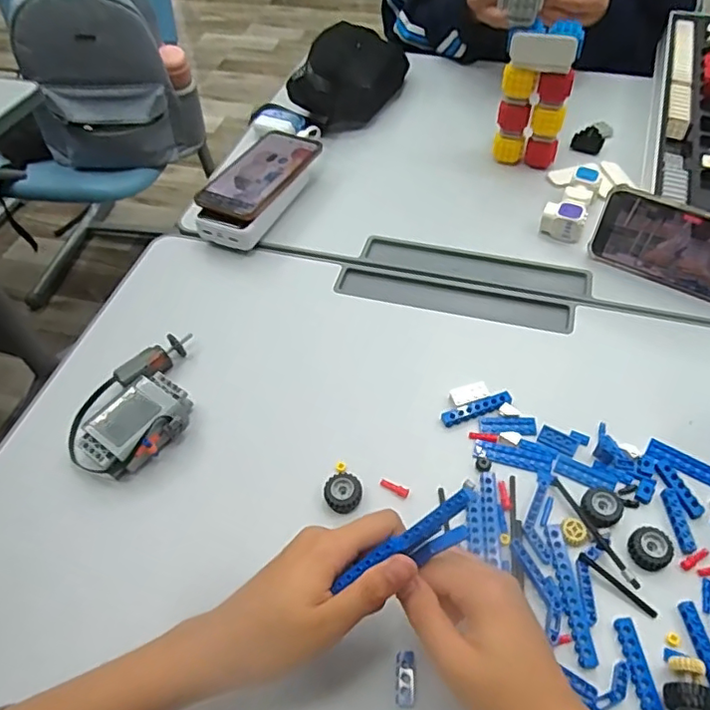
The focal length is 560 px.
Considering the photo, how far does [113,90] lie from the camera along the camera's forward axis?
1.075 metres

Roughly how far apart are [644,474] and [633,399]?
0.074 m

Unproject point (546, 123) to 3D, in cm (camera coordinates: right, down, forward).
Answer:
(22.6, -27.2, 65.8)

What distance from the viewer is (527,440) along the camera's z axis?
46.3 cm

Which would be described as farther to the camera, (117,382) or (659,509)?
(117,382)

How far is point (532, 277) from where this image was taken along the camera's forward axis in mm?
586

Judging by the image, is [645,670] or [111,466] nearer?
[645,670]

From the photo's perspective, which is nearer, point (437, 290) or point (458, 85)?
point (437, 290)

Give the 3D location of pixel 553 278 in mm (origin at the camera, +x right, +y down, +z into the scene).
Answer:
(209, -80, 584)

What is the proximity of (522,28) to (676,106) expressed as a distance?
0.856 feet

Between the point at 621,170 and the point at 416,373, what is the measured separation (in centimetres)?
39.1

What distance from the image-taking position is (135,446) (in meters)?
0.462

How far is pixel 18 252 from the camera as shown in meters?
1.640

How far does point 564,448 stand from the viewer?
1.502 feet

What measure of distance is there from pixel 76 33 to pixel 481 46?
68.2cm

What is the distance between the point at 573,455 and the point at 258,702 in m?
0.293

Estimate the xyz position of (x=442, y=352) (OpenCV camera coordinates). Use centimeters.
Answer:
(8.3, -0.3, 52.4)

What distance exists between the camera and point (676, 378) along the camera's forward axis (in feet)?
1.619

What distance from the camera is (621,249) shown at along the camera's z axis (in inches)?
22.28

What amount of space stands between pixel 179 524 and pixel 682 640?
1.372ft

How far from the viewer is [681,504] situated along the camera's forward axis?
41.9 centimetres

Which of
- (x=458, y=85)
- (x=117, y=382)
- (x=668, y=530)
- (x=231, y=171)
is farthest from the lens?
(x=458, y=85)

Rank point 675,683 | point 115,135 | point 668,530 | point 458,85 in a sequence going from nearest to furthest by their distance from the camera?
point 675,683 < point 668,530 < point 458,85 < point 115,135
